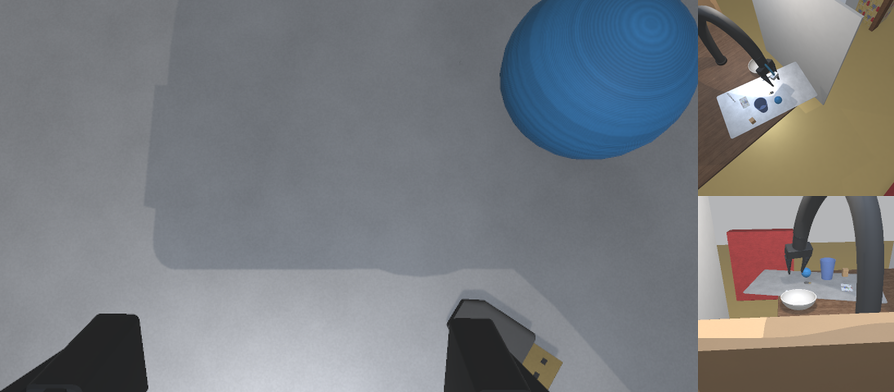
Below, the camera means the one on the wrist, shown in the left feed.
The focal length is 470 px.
**Question:** At what distance from the camera does the ball seen at (x=599, y=74) appear? Use cm.
**Answer:** around 12.6 centimetres

**Question:** Seen from my wrist camera, is the ball seen at (x=599, y=74) above or below my line, and how far? Use cm.
**Answer:** up by 5.3 centimetres

**Question:** Tell me how far the end effector's fingertips are from the plug seen at (x=514, y=339). Use cm.
**Answer:** around 9.1 centimetres

